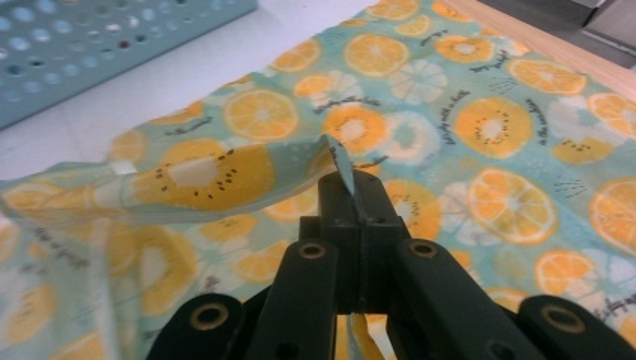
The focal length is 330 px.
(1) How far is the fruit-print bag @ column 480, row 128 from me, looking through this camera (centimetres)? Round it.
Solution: 22 cm
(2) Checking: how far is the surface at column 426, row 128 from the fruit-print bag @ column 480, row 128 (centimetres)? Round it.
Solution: 4 cm
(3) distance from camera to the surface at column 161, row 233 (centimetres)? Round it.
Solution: 19 cm
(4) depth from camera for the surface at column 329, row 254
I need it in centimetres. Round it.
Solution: 7 cm
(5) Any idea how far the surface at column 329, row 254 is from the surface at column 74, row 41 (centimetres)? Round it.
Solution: 28 cm
